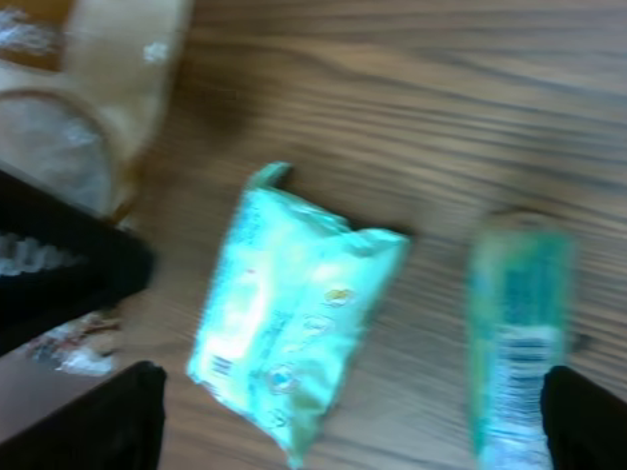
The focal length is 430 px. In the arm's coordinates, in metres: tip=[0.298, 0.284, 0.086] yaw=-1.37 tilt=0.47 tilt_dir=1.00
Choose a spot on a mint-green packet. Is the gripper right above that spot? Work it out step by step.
Mint-green packet: at (306, 270)
Where the gripper would land: (441, 289)
Offset right in the picture ≈ -0.047 m
Offset up in the picture ≈ 0.011 m
Picture right, in the arm's axes = (cos(yaw), sin(yaw)) = (cos(-1.37), sin(-1.37)) = (0.199, -0.980)
Picture up, in the arm's axes = (-sin(yaw), cos(yaw)) = (0.980, 0.199)
Move = offset right * picture right + offset up * picture up = -0.047 * (0.199, -0.980) + 0.011 * (0.980, 0.199) = (0.001, 0.048) m
Goal = tip + move = (0.298, 0.284) + (0.001, 0.048) = (0.299, 0.332) m
Distance to move = sqrt(0.001^2 + 0.048^2) = 0.048 m
Lined up (within 0.02 m)? 0.048 >= 0.02, so no
